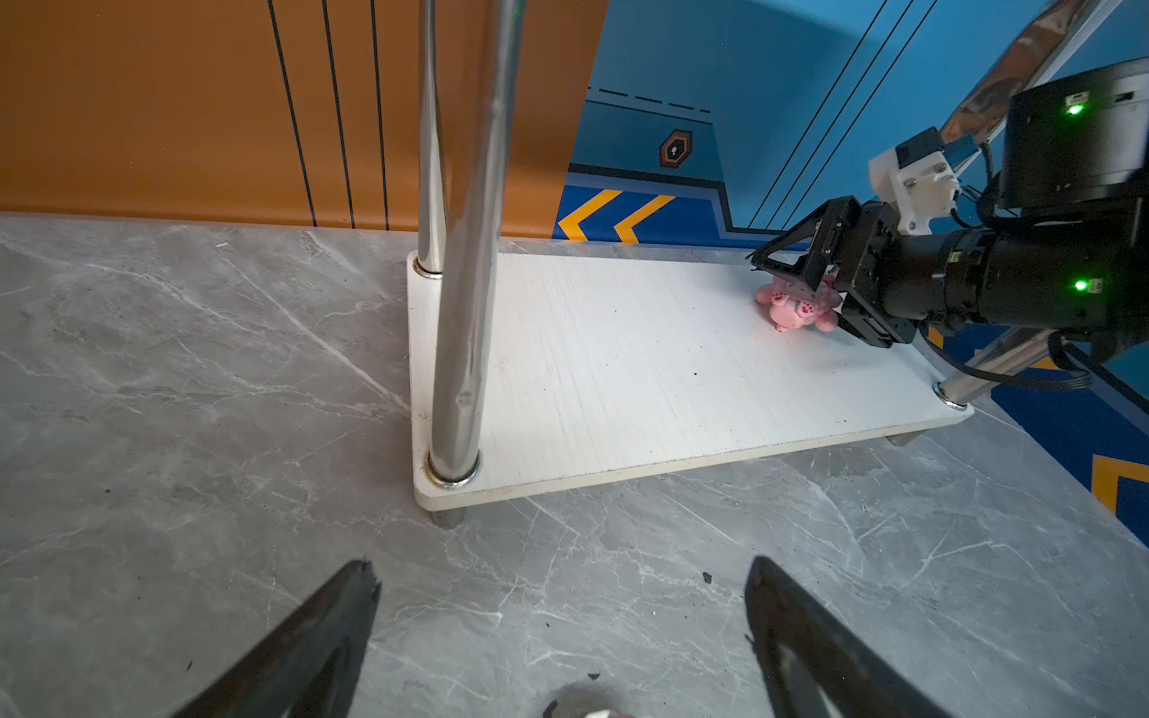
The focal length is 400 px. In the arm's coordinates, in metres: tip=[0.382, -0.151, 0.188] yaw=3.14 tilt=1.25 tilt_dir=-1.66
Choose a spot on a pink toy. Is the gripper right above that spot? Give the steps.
Pink toy: pixel (796, 312)
Spot straight below the gripper: (472, 691)
Gap right in the image ≈ 0.254 m
Gap up in the image ≈ 0.252 m
Image right, in the arm's axes = (cos(yaw), sin(yaw)) = (cos(3.14), sin(3.14)) = (-1.000, 0.002)
Image up, in the arm's axes = (-sin(yaw), cos(yaw)) = (-0.002, -1.000)
Move = gap right * image right + gap up * image up = 0.254 * (-1.000, 0.002) + 0.252 * (-0.002, -1.000) = (-0.255, -0.251) m
Goal = tip + move = (0.382, -0.151) + (-0.255, -0.251) = (0.127, -0.402) m
Length of the move = sqrt((-0.255)^2 + (-0.251)^2) = 0.358 m
Lined up (within 0.02 m)? 0.358 >= 0.02, so no
